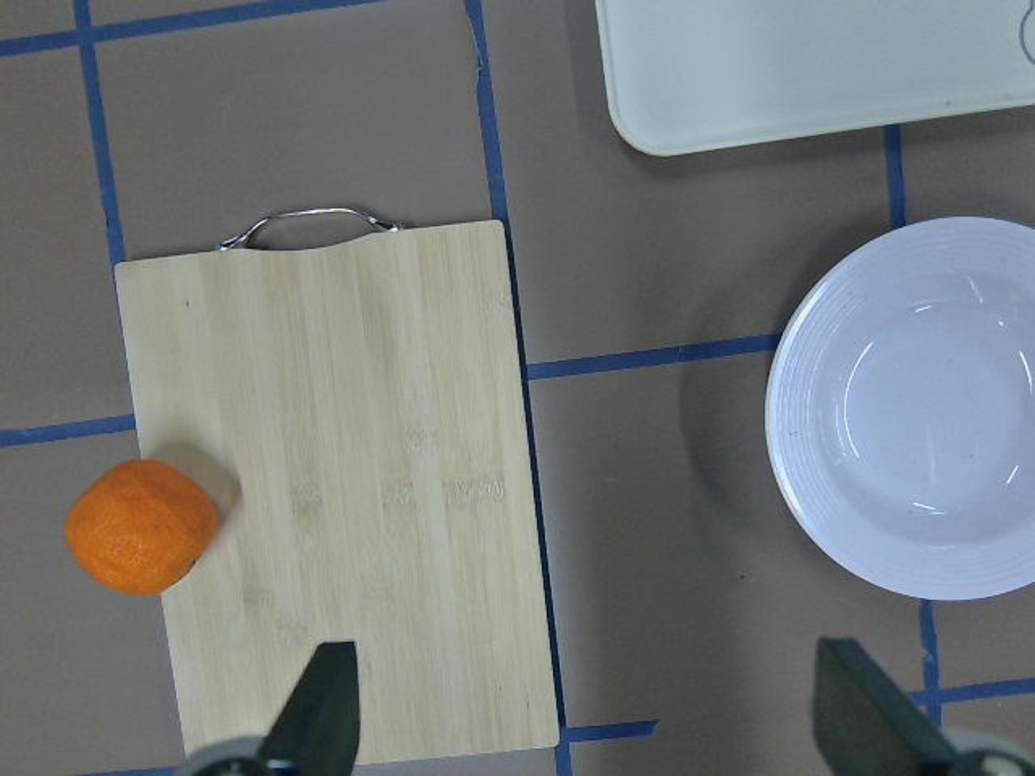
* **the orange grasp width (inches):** 2.8
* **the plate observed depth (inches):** 18.0
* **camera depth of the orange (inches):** 16.3
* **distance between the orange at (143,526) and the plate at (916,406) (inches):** 18.0
